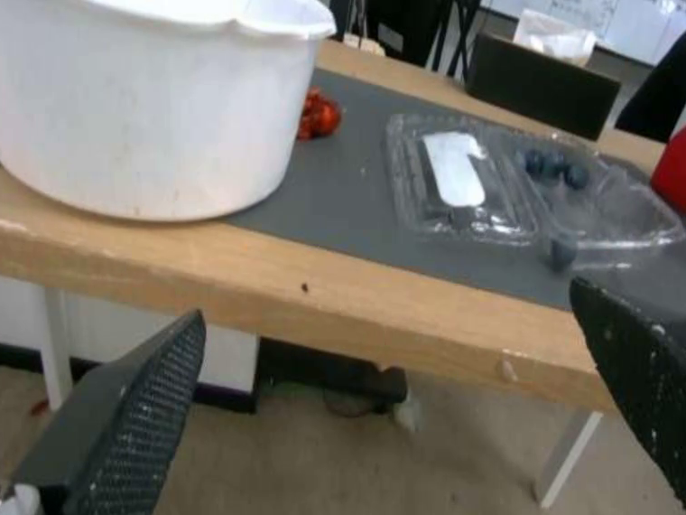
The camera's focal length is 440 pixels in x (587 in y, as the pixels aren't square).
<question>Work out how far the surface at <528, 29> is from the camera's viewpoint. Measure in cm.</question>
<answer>74.5 centimeters</answer>
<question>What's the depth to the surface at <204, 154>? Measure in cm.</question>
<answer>23.3 centimeters</answer>
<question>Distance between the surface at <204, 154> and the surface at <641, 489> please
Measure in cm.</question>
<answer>161.9 centimeters</answer>
